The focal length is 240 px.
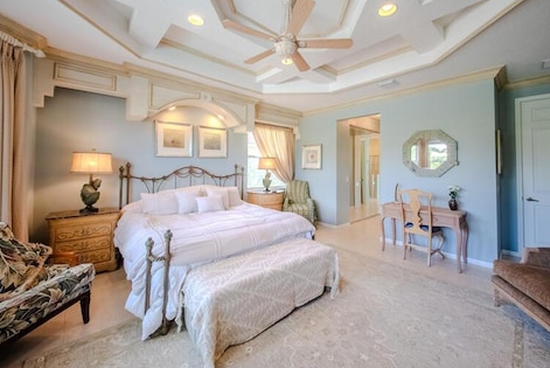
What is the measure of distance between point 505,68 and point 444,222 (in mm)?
2311

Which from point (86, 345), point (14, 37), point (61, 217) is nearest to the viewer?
point (86, 345)

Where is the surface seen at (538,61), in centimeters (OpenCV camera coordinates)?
(343, -161, 288)

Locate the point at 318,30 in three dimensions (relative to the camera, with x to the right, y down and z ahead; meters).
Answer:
(0.54, -1.89, 2.76)

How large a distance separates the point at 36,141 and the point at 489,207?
621 cm

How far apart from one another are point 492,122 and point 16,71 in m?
5.82

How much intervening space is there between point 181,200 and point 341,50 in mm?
3178

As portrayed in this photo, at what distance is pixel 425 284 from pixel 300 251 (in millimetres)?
1624

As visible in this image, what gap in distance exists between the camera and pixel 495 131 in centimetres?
327

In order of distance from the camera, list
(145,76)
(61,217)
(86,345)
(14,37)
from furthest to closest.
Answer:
1. (145,76)
2. (61,217)
3. (14,37)
4. (86,345)

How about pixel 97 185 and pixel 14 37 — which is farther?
pixel 97 185

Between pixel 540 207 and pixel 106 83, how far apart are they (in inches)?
258

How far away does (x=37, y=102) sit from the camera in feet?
9.64

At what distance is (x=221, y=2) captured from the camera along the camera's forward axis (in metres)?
2.32

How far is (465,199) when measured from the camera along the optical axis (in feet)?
11.8

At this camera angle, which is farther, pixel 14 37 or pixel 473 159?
pixel 473 159

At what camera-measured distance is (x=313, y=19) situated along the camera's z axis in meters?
2.54

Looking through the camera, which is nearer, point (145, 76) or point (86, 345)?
point (86, 345)

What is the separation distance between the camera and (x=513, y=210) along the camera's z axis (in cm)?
381

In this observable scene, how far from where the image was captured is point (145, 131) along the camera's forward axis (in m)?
3.98

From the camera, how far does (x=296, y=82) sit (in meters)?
4.39

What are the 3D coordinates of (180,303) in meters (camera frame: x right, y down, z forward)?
(-0.79, 0.98, 2.18)

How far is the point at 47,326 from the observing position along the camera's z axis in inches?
89.7
